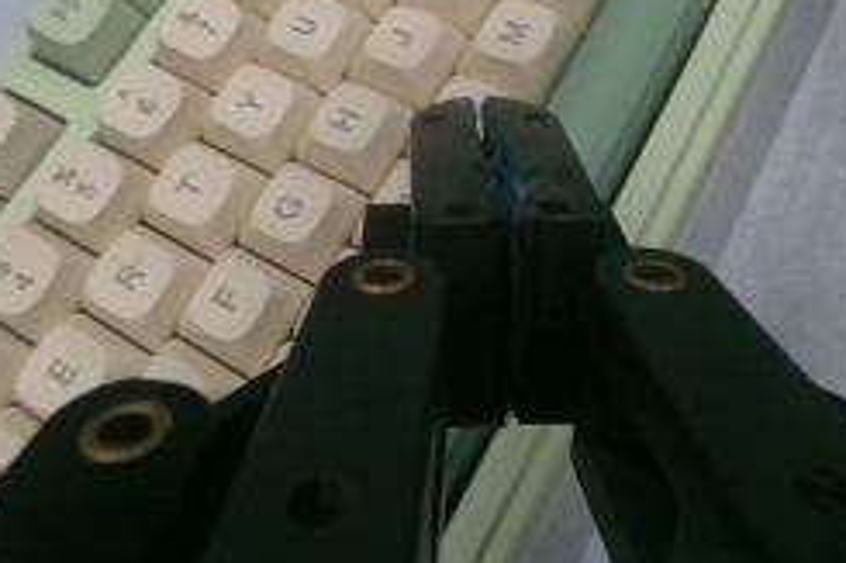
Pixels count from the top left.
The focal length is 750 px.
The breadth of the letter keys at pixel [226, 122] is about 2.2 centimetres.
